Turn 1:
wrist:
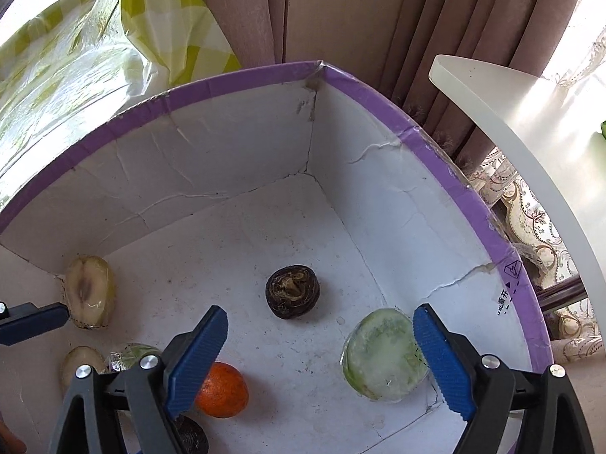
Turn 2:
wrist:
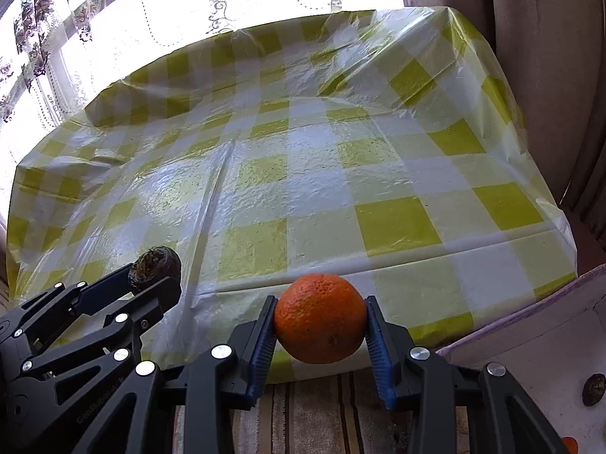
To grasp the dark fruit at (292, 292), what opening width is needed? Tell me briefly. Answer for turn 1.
That'd be about 3.9 cm.

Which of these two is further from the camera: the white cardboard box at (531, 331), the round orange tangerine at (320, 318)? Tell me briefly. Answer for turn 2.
The white cardboard box sits farther back.

